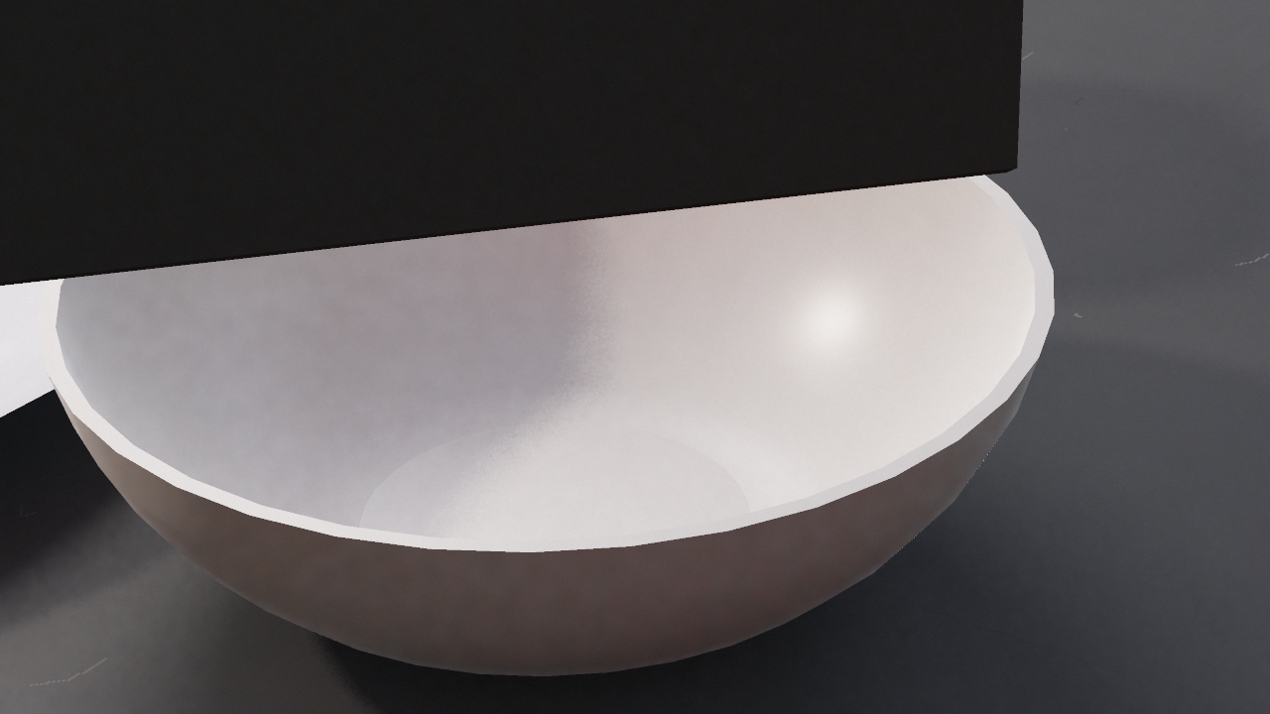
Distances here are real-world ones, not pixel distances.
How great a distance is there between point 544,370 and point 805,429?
0.167 ft

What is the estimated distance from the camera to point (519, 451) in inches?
23.75

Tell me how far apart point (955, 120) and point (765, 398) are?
187 millimetres

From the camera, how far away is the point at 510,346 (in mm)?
624

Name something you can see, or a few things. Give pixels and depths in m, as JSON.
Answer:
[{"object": "bowl", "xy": [565, 416], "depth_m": 0.613}]

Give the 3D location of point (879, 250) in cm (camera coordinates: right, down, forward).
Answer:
(4.2, -1.8, 60.6)

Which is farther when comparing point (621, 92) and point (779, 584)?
point (779, 584)

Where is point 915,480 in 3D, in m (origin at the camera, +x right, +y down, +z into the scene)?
(0.041, 0.018, 0.512)

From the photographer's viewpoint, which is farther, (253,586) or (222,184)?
(253,586)

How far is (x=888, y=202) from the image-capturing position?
60.6 centimetres

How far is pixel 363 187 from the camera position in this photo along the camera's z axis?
41.4cm

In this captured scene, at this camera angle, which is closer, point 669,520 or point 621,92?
point 621,92

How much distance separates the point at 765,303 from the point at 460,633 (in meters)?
0.13

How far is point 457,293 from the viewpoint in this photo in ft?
2.05

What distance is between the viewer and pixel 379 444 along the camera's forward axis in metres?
0.60

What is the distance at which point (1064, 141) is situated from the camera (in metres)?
0.71

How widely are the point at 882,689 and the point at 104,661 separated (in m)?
0.12

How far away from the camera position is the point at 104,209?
0.41 m
